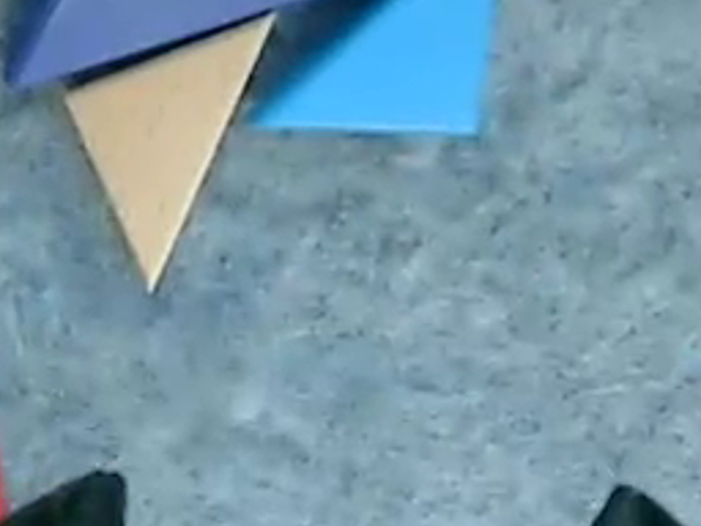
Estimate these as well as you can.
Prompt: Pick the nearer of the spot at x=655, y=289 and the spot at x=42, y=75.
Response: The spot at x=42, y=75.

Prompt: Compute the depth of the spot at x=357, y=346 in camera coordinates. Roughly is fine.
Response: ~0.21 m.

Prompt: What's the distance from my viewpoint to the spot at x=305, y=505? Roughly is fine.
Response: ~0.22 m.

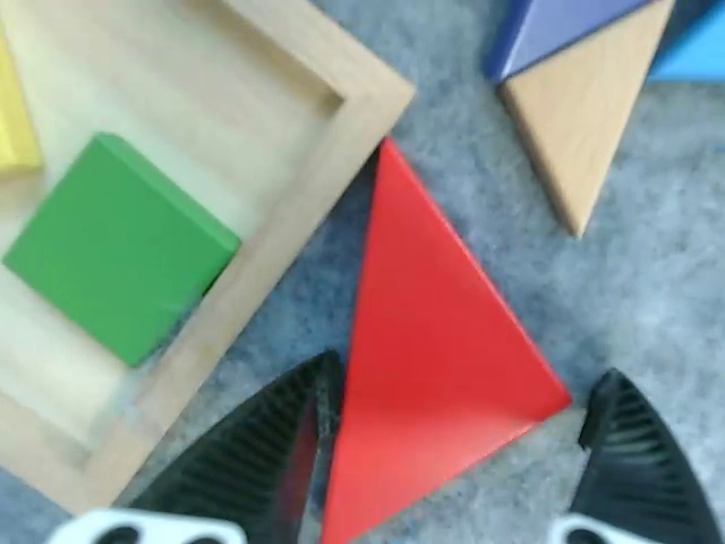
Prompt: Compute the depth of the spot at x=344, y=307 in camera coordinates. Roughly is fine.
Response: ~0.12 m.

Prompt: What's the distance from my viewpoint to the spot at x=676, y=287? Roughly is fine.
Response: ~0.11 m.

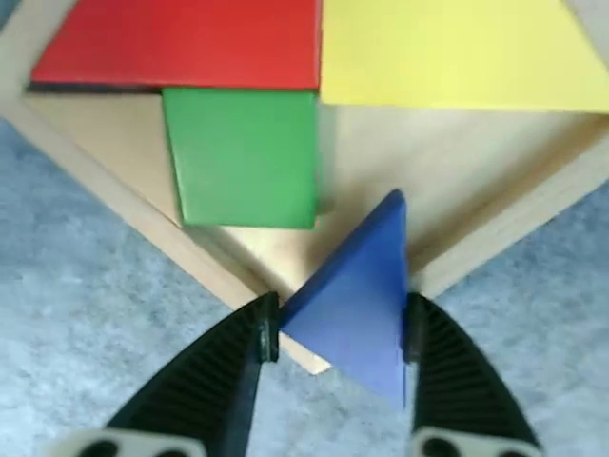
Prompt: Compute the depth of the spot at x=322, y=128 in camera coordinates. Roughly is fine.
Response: ~0.10 m.

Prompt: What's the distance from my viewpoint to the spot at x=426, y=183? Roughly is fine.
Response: ~0.11 m.

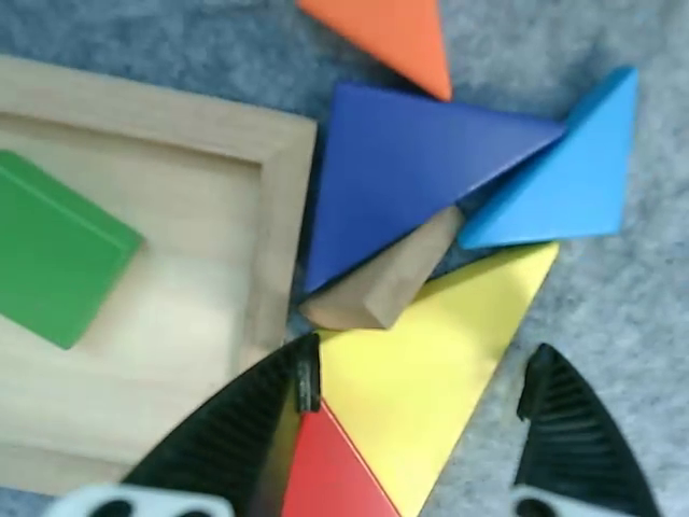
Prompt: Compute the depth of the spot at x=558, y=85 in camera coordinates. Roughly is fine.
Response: ~0.10 m.

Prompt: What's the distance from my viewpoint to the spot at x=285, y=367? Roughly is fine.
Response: ~0.11 m.

